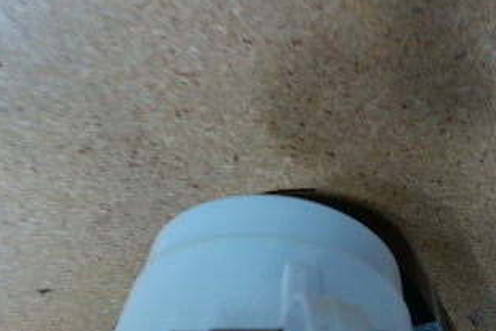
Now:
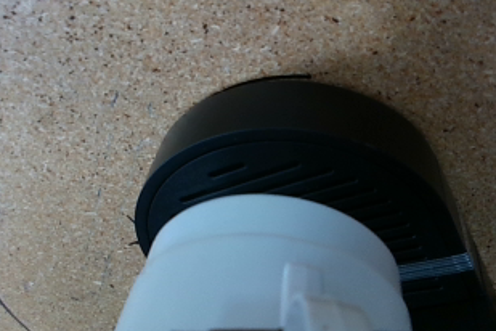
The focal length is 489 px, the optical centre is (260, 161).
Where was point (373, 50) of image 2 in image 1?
[360, 173]
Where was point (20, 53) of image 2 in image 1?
[88, 175]
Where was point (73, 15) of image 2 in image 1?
[135, 150]
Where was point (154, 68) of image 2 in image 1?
[194, 184]
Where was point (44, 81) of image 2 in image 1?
[105, 193]
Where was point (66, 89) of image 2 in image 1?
[122, 199]
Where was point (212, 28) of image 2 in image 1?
[241, 158]
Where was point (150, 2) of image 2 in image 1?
[195, 143]
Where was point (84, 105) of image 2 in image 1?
[135, 210]
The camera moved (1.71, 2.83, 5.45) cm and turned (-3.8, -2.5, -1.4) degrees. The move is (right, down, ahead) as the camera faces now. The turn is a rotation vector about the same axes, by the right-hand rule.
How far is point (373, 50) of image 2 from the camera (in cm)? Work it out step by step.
In image 1: (360, 173)
Lens distortion: small
Corrected for the turn = (360, 173) rotated by (3.8, 2.5, 1.4) degrees = (383, 143)
Parallax in y = 143 - 50 = 93 px
Pixels from centre = 143 - 161 = -18 px
Depth = (focal length * move down - pixels from centre * move ahead) / parallax = (489 * 2.83 - (-18) * 5.45) / 93 = (1383.87 - (-98.1)) / 93 = 1481.97 / 93 = 15.9 cm
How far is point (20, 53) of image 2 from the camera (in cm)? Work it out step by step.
In image 1: (88, 175)
Lens distortion: small
Corrected for the turn = (88, 175) rotated by (3.8, 2.5, 1.4) degrees = (112, 139)
Parallax in x = 112 - 20 = 92 px
Pixels from centre = 112 - 260 = -148 px
Depth = (focal length * move right - pixels from centre * move ahead) / parallax = (489 * 1.71 - (-148) * 5.45) / 92 = (836.19 - (-806.6)) / 92 = 1642.79 / 92 = 17.9 cm
